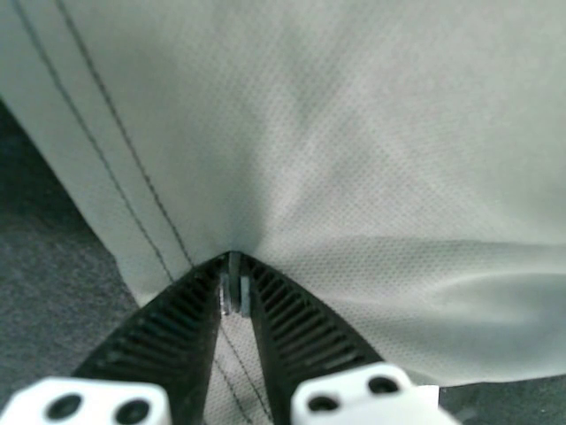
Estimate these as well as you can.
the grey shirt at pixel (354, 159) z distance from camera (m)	0.120
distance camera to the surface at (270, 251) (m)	0.131
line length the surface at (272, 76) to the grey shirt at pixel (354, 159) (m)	0.034
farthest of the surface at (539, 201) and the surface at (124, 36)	surface at (539, 201)
